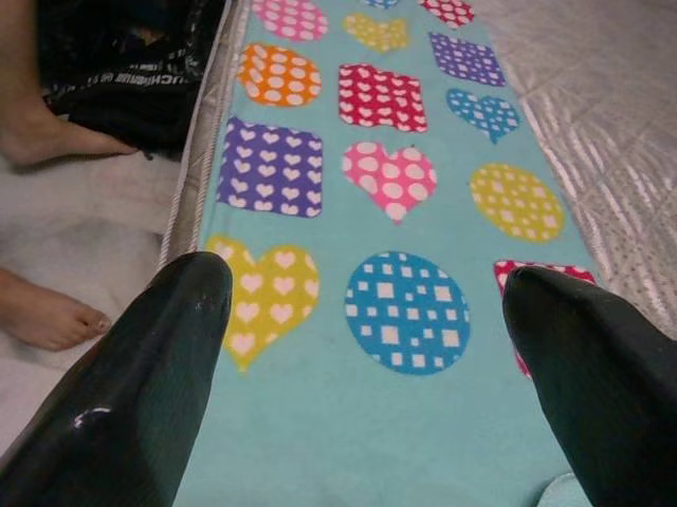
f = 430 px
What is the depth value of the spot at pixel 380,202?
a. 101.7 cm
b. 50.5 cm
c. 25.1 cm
b. 50.5 cm
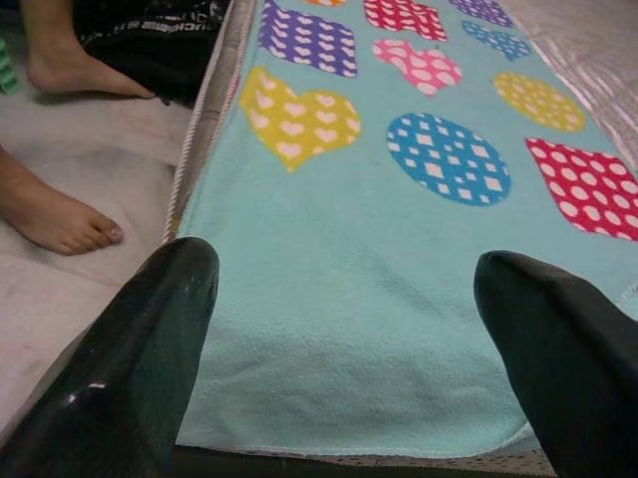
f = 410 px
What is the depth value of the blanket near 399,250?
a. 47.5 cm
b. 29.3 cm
b. 29.3 cm
